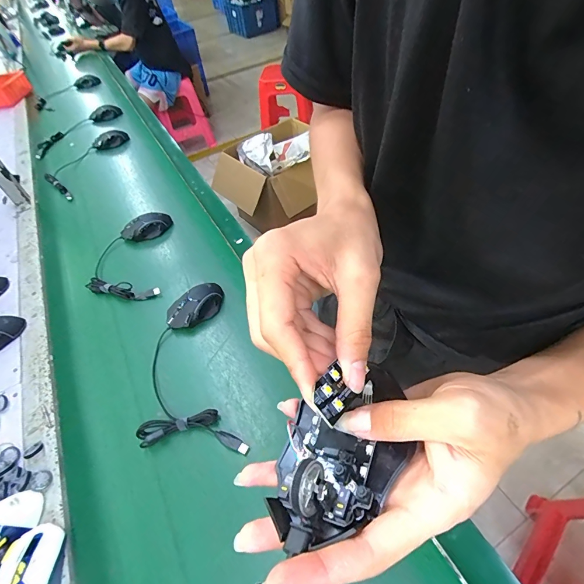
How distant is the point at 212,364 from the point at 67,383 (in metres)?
0.254

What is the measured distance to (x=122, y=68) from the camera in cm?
201.0

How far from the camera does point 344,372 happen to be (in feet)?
0.618

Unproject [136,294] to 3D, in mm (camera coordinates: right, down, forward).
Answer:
(-318, 5, 697)

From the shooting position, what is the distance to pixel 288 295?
0.184 meters

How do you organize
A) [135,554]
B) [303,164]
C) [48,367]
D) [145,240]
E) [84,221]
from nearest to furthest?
1. [135,554]
2. [48,367]
3. [145,240]
4. [84,221]
5. [303,164]

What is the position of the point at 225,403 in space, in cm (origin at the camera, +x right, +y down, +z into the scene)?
(-10.5, 17.6, 53.8)

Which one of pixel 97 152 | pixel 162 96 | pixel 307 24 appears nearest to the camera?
pixel 307 24

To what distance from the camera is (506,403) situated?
0.174 metres

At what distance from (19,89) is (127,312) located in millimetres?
1690

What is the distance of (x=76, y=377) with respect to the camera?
23.72 inches

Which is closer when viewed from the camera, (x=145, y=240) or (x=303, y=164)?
(x=145, y=240)

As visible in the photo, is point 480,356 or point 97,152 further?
point 97,152

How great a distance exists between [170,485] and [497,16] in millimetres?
593

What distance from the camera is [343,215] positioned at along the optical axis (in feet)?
0.691

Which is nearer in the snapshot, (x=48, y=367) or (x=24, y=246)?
(x=48, y=367)

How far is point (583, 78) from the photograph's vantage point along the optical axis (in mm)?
160

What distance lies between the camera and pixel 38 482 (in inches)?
19.14

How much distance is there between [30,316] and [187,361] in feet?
1.210

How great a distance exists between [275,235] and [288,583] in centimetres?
16.0

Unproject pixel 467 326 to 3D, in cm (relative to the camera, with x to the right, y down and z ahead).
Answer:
(15.3, 3.0, 29.8)

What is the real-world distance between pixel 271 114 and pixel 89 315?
2023mm

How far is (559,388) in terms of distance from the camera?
0.689 feet
